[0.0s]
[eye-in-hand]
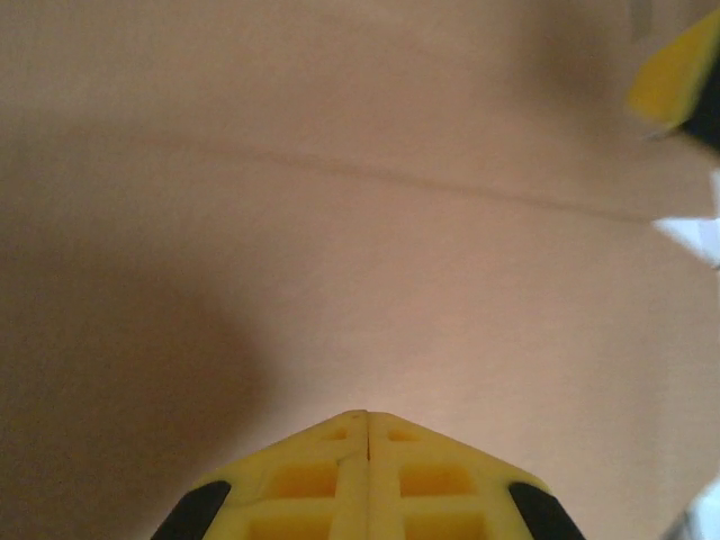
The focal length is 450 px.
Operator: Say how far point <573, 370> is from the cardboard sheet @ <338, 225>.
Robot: 5.0 inches
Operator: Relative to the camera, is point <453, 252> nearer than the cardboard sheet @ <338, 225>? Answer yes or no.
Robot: no
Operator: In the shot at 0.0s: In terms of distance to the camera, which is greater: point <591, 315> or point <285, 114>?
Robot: point <591, 315>
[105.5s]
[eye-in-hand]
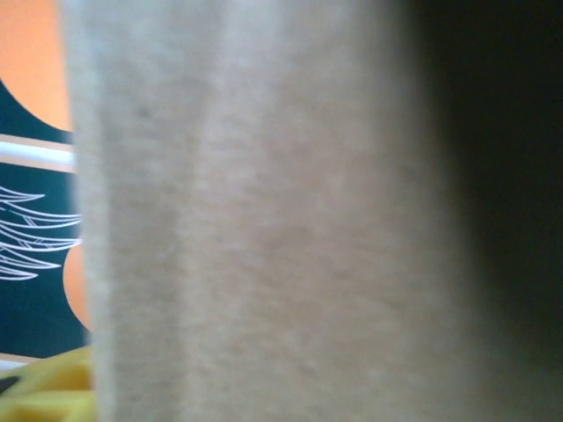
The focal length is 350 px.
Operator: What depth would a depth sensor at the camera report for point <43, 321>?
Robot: 16.9 inches
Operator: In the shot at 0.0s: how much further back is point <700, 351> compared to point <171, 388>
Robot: 5.9 inches
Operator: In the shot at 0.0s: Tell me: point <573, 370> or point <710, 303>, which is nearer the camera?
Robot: point <573, 370>
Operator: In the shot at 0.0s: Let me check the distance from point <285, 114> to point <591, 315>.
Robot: 6.3 inches
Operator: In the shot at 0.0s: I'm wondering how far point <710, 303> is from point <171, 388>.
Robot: 12.0 inches
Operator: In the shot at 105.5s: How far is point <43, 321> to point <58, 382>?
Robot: 17.9 inches
